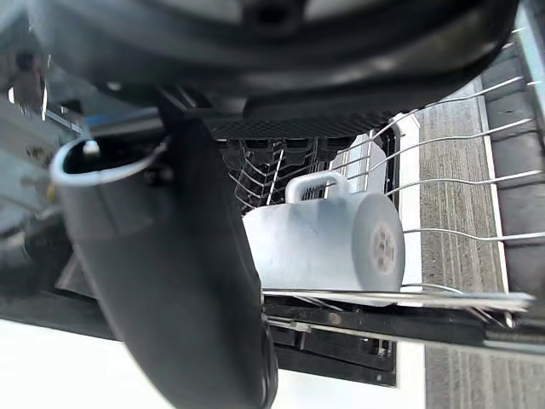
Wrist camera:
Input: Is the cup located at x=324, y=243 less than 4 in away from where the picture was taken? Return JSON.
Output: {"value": false}
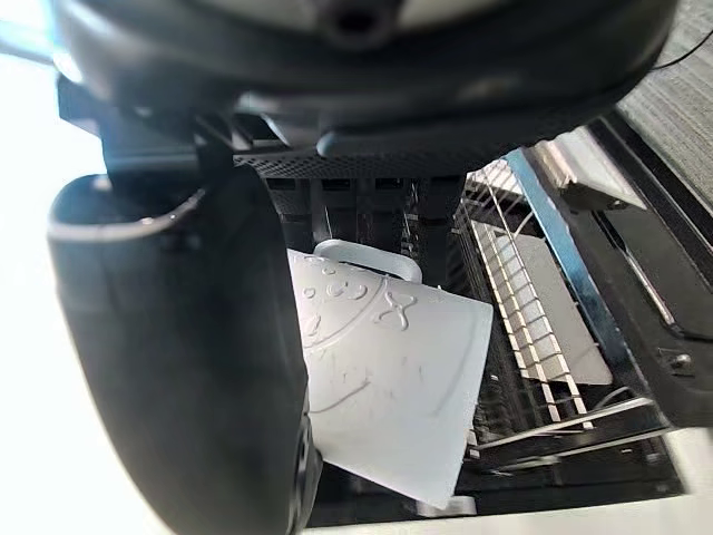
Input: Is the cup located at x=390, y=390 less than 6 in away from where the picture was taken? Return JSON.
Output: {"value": true}
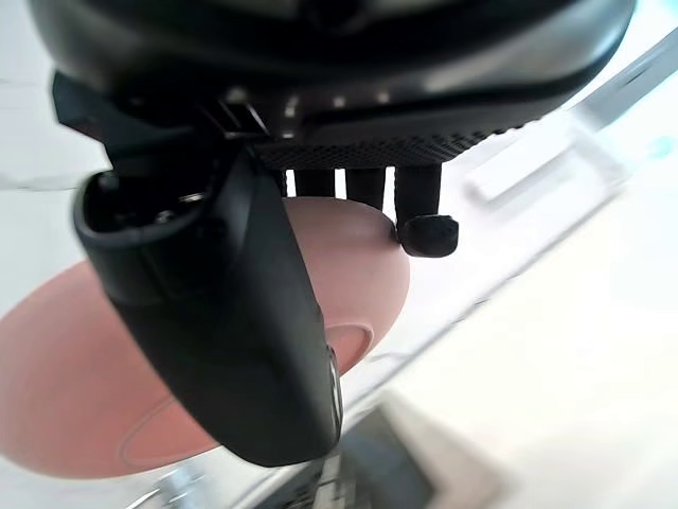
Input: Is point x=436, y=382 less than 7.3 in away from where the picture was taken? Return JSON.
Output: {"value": false}
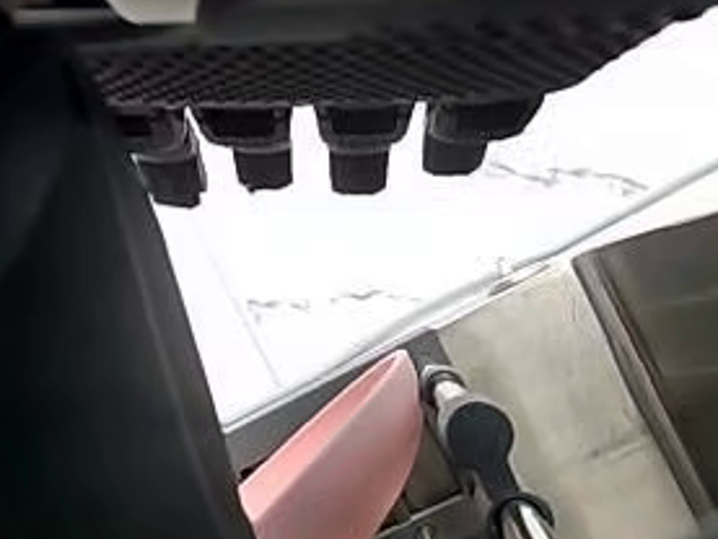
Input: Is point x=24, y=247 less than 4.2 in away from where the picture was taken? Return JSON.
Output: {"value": true}
